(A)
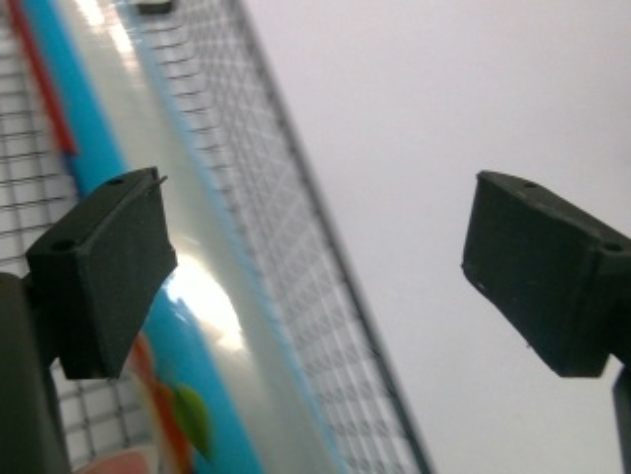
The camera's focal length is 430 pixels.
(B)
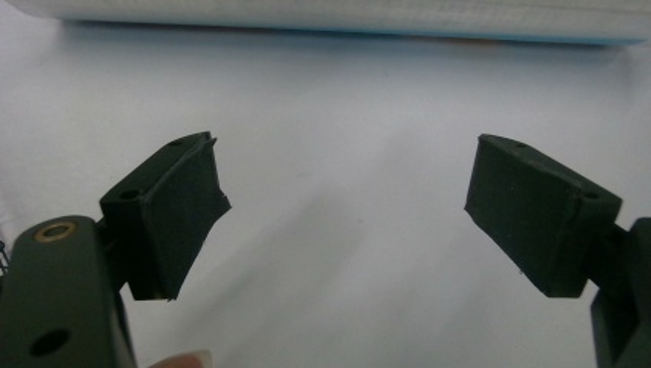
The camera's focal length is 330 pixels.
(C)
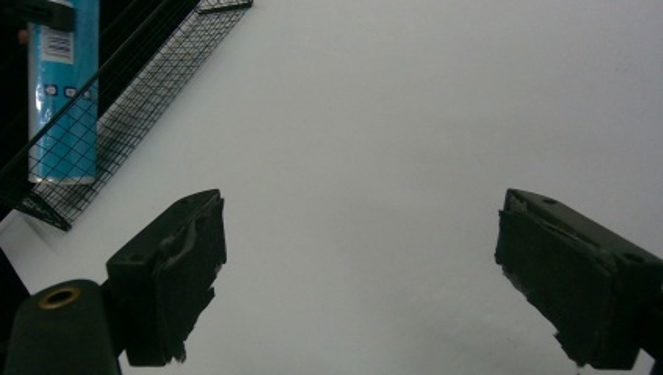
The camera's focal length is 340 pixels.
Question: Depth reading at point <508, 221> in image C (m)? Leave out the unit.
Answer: 0.089

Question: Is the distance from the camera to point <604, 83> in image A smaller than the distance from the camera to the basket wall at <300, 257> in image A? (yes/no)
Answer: no

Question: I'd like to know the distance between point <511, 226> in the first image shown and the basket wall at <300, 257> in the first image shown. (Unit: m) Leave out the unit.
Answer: 0.143

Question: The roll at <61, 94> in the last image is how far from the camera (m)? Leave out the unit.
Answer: 0.348

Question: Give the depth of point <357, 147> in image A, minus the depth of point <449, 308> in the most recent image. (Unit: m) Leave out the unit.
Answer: 0.110

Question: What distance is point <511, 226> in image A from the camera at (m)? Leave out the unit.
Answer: 0.095

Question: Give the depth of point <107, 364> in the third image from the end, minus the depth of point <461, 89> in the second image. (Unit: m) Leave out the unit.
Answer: -0.092

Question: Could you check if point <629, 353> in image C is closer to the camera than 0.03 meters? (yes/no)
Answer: no

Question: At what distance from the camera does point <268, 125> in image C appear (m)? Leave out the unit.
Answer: 0.305

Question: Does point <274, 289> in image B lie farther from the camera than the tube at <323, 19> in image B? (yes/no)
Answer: no

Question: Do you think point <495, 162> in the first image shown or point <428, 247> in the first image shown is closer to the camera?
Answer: point <428, 247> in the first image shown

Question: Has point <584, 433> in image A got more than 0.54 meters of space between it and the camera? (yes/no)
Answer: no

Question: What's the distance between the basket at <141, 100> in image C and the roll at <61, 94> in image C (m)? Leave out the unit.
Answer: 0.110

